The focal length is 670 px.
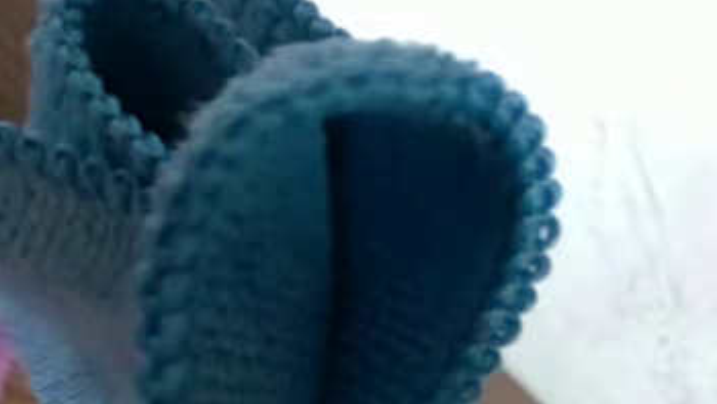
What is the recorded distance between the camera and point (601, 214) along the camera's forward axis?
454 millimetres

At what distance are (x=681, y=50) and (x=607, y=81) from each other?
3.5cm

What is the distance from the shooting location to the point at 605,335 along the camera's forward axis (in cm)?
62.1

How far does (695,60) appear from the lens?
1.088 ft

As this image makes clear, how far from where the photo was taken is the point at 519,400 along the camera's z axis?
0.67 meters

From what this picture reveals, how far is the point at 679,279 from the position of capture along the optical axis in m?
0.51

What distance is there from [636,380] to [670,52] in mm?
478

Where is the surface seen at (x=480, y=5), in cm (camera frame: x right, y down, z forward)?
(5.5, -9.0, 31.9)

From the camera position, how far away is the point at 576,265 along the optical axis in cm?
51.7

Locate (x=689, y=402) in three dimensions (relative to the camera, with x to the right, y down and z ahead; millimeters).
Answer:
(360, 221, 745)

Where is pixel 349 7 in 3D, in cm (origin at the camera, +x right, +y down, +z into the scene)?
(-0.6, -9.2, 32.5)

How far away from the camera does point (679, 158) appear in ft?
1.29

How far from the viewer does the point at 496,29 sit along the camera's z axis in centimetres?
33.0

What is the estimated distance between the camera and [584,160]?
407 millimetres

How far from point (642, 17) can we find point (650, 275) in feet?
0.85
